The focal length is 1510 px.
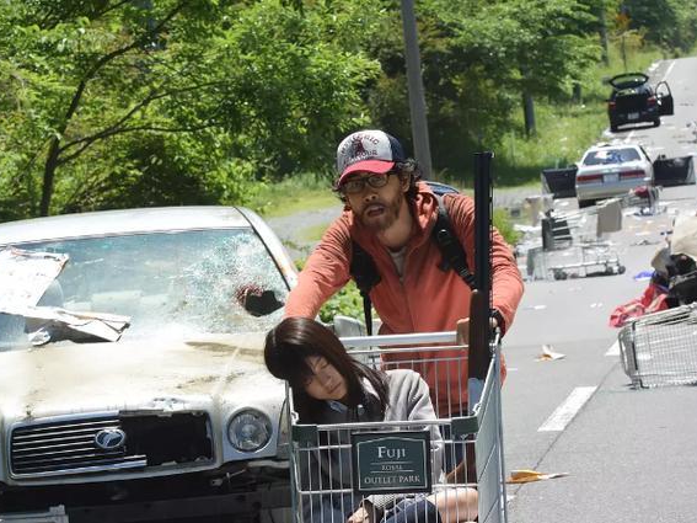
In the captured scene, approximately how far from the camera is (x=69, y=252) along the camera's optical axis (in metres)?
7.45

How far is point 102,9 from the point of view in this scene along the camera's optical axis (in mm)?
16099

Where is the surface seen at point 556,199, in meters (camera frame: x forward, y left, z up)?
(42.24, -5.80, 1.72)

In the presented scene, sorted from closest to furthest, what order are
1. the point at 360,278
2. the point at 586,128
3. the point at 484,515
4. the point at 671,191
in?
the point at 484,515 → the point at 360,278 → the point at 671,191 → the point at 586,128

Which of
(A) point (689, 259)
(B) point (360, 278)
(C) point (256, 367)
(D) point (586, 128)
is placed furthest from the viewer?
(D) point (586, 128)

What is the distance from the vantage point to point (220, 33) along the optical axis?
16574 mm

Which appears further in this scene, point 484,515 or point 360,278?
point 360,278

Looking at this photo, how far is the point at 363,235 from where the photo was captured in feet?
17.2

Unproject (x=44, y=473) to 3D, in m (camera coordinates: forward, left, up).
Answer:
(5.77, 1.16, -0.81)

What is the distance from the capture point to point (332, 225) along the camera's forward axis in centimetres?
521

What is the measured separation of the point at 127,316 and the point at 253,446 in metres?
1.48

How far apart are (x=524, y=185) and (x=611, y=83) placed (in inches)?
187

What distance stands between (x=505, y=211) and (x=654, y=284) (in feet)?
69.1

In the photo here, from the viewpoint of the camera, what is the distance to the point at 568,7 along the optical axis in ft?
180

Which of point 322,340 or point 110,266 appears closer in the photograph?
point 322,340

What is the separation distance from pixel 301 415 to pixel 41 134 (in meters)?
11.0

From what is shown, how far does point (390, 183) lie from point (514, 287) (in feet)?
1.81

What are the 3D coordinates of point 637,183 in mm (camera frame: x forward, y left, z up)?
(37789, -7225, 1937)

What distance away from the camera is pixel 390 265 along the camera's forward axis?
17.4ft

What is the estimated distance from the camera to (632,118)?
59.1 metres

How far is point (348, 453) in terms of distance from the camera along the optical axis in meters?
4.32

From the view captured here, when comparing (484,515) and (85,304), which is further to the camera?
(85,304)

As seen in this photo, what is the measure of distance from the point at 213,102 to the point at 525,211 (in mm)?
23476
